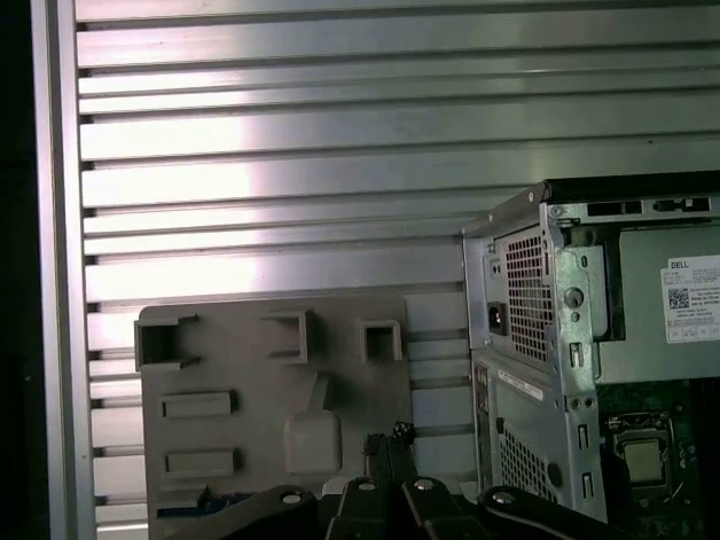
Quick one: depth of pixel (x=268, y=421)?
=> 36.5cm.
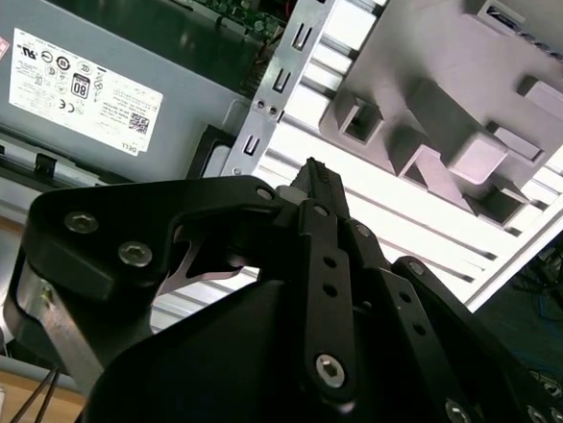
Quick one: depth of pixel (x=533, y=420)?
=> 7.4cm.
